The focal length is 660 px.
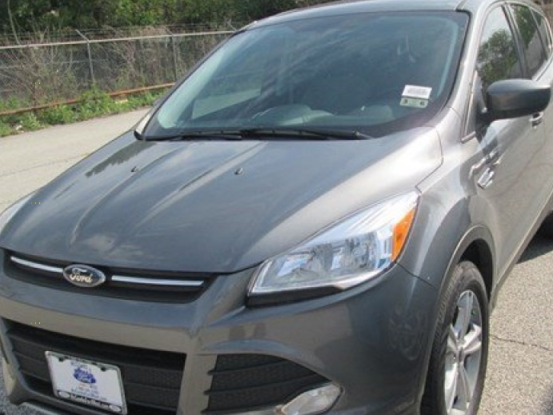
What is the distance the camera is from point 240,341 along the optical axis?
2.00m

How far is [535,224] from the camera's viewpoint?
3.88 m

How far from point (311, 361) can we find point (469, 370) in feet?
3.33

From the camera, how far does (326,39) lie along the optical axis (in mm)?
3487

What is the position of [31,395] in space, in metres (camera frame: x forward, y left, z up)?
(2.46, 0.92, -0.70)

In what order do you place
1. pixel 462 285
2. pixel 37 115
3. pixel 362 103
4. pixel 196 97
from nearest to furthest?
pixel 462 285 < pixel 362 103 < pixel 196 97 < pixel 37 115

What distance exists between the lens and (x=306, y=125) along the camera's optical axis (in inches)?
117

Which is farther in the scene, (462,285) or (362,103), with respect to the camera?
(362,103)

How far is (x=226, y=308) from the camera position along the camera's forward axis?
2015 millimetres

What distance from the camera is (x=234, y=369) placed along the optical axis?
2.03m

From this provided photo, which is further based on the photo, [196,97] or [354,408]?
[196,97]

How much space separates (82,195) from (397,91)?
1443mm

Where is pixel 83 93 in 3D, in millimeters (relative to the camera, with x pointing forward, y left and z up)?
(16683, 4815, 2831)

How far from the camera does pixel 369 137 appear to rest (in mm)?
2714

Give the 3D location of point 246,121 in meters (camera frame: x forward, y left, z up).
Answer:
(3.16, 0.14, 0.41)

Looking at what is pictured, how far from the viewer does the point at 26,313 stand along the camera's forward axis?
92.8 inches

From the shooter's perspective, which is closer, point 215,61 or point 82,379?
point 82,379

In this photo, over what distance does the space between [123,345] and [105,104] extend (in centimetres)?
1546

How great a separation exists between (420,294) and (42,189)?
1798 millimetres

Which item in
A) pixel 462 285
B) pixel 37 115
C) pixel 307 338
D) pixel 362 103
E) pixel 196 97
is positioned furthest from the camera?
pixel 37 115

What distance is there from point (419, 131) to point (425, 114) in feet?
0.53

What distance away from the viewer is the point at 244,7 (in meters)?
30.1

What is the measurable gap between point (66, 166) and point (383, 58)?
7.10 metres
